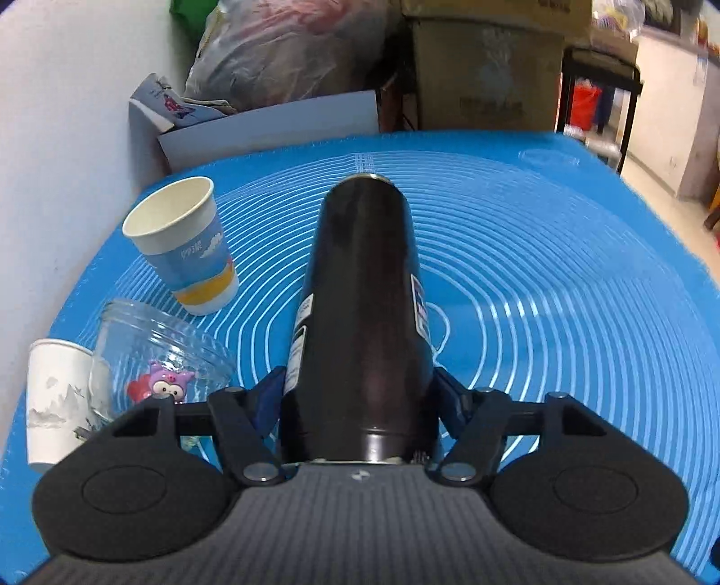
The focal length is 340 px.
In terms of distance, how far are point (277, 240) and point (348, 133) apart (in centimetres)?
24.4

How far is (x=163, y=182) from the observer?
0.455 m

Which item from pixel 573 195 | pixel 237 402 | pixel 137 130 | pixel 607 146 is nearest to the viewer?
pixel 237 402

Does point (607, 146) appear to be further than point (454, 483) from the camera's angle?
Yes

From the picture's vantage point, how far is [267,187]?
1.198ft

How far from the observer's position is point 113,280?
0.286m

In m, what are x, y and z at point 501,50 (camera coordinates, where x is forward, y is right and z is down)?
(0.382, 0.212, -0.369)

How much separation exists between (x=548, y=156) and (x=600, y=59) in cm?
30.6

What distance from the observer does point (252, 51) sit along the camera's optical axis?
404mm

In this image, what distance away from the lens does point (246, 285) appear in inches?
9.90

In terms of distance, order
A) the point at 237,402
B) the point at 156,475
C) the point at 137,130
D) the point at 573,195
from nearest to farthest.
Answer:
the point at 156,475 < the point at 237,402 < the point at 573,195 < the point at 137,130

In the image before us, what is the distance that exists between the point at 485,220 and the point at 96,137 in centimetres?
50.9

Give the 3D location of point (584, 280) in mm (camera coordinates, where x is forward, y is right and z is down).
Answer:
(217, 170, -10)

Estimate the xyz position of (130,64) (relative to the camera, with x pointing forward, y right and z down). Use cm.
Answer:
(35.7, -38.5, -37.8)

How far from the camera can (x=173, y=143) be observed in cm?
45.5

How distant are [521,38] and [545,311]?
0.446m

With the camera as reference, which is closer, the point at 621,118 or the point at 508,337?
the point at 508,337

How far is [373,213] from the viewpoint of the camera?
0.181 m

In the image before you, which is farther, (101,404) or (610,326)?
(610,326)

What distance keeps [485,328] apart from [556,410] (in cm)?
12.4

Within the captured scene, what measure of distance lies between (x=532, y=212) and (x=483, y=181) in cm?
7.1

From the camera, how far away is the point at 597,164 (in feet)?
1.161

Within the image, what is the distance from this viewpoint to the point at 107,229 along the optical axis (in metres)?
0.366
